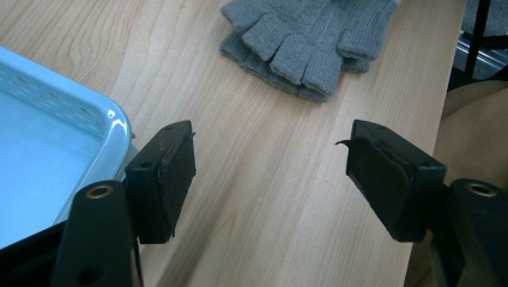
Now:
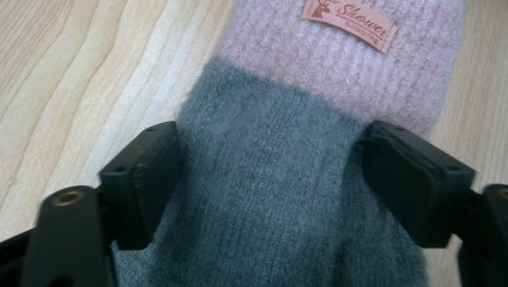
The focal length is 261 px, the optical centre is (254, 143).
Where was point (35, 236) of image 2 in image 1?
on the gripper
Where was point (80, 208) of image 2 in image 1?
on the gripper
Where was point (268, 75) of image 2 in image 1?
out of view
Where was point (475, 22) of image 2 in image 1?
out of view
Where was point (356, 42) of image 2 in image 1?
out of view
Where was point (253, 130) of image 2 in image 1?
out of view
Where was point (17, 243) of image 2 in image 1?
on the gripper
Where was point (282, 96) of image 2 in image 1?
out of view
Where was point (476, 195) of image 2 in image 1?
on the gripper
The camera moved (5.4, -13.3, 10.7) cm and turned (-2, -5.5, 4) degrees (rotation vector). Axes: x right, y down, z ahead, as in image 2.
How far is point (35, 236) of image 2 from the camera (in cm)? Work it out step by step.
In image 1: it moves with the camera, so can't triangulate
Depth ~ 5.2 cm
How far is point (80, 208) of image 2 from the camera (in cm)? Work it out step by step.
In image 1: it moves with the camera, so can't triangulate
Depth ~ 6.0 cm
